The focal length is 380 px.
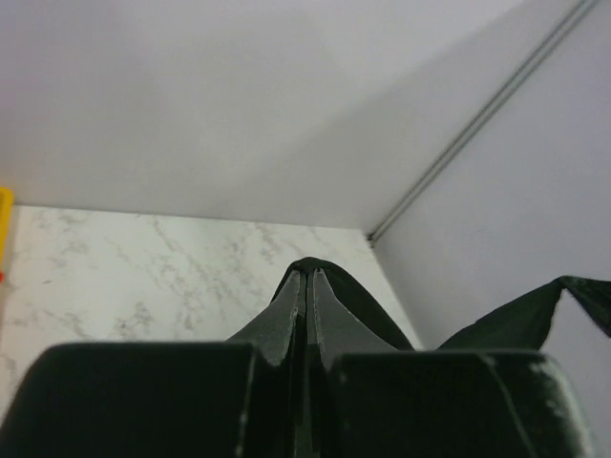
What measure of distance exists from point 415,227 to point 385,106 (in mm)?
412

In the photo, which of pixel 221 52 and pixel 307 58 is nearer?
pixel 221 52

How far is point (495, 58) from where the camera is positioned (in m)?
0.814

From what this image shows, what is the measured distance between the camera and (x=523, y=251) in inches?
33.33

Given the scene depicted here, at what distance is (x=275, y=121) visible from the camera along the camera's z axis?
0.749 metres

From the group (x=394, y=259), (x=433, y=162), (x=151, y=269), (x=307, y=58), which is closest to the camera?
(x=307, y=58)

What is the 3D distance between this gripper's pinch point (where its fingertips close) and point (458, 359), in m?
0.117

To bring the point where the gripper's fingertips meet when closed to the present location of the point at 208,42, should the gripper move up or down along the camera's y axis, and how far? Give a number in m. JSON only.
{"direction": "up", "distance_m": 0.315}

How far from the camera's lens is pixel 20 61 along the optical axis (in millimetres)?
519

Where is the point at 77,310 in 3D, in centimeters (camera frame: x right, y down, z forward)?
(-39.0, 13.4, 61.9)

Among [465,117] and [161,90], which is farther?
[465,117]

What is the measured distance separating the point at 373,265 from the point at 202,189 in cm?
53.2

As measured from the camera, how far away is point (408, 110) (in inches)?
33.45

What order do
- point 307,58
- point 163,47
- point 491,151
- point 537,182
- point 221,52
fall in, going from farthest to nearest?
point 491,151
point 537,182
point 307,58
point 221,52
point 163,47

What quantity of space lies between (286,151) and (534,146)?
55.8 cm

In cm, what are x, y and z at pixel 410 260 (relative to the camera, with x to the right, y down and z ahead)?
(29.4, 9.0, 110.9)

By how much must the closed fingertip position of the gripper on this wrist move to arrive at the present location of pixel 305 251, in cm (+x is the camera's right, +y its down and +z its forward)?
(-1.1, 3.6, 83.9)

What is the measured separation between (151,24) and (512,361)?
64.3cm

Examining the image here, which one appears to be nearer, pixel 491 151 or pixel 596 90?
pixel 596 90

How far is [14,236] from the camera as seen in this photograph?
64.7 cm

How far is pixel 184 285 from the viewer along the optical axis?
2.451 feet

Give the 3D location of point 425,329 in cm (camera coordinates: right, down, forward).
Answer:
(31.9, 27.6, 104.2)

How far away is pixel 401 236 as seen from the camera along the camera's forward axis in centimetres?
114.2

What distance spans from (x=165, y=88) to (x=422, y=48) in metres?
0.489

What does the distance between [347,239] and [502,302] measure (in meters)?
0.438

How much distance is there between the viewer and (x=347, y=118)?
0.809 metres

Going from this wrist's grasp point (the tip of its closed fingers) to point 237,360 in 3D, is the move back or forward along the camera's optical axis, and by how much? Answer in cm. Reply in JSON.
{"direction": "back", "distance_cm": 11.6}
